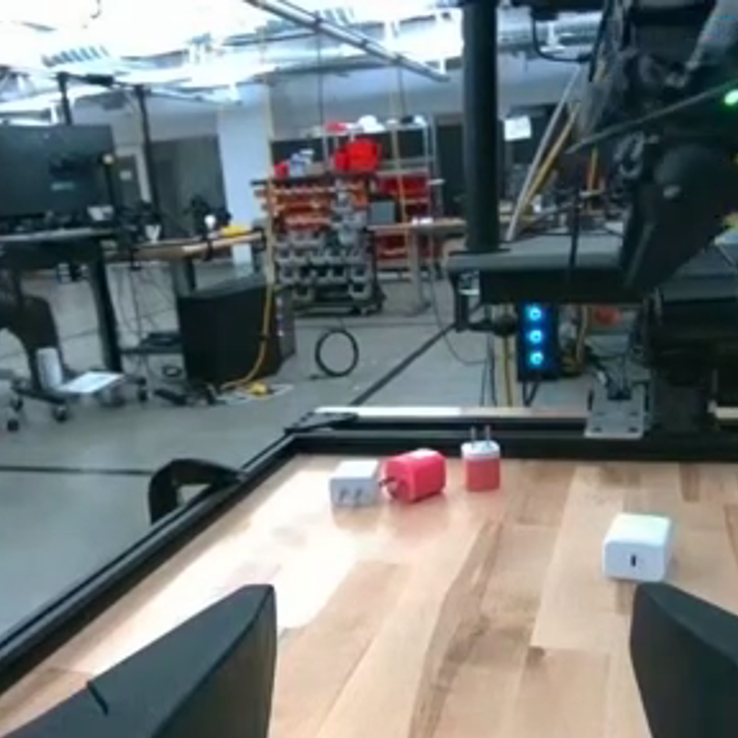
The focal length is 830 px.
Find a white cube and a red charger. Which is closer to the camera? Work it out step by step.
White cube: at (641, 534), depth ≈ 52.1 cm
Red charger: at (413, 472), depth ≈ 67.4 cm
Comparison: 52.1 < 67.4
Closer to the camera: white cube
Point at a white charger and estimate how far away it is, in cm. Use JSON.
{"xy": [357, 477], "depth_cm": 67.9}
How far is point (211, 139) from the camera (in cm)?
482.1
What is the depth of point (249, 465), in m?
0.75
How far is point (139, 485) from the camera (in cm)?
340.6
